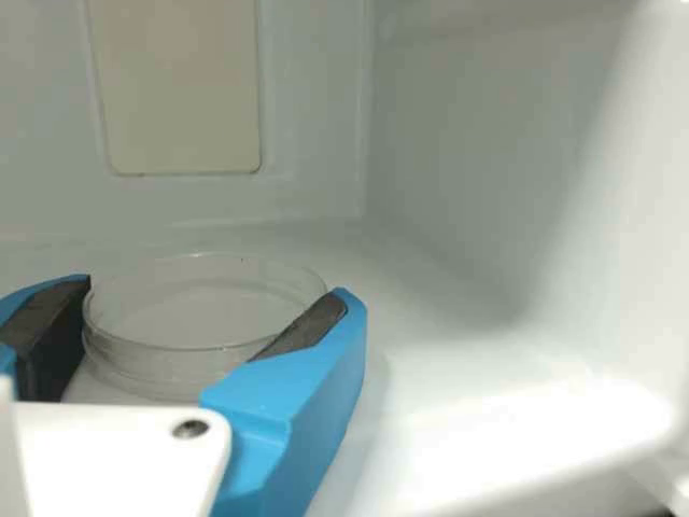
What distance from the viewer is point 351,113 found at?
1.066ft

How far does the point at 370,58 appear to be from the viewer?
31.6 cm

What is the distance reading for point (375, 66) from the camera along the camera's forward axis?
31.5cm

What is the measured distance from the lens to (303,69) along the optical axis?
0.31m
